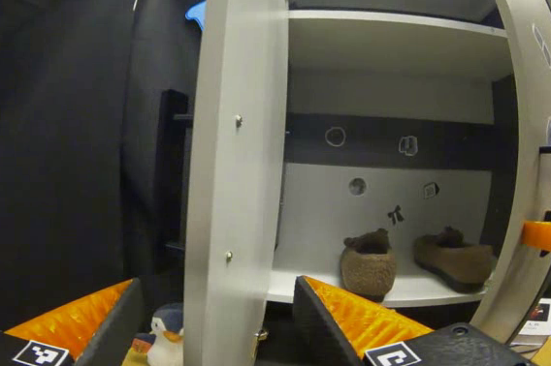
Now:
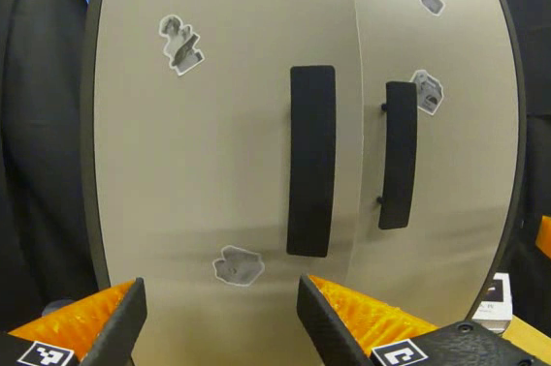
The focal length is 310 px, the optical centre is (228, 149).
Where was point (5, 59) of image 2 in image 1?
[124, 81]
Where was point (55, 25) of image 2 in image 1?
[173, 54]
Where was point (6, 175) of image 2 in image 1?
[117, 188]
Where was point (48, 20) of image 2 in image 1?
[166, 48]
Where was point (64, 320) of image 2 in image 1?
on the gripper
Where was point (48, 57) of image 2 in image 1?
[168, 84]
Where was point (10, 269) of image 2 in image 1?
[105, 274]
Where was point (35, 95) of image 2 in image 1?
[154, 118]
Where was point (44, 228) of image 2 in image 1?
[147, 239]
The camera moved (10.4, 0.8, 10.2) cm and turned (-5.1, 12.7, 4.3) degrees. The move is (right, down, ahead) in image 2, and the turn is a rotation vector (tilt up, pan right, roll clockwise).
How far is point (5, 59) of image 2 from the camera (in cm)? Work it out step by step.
Same point in image 1: (124, 81)
Lens distortion: too large to triangulate
Depth by eye ≈ 67.6 cm
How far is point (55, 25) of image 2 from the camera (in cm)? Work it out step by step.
Same point in image 1: (173, 54)
Lens distortion: too large to triangulate
Depth by eye ≈ 72.1 cm
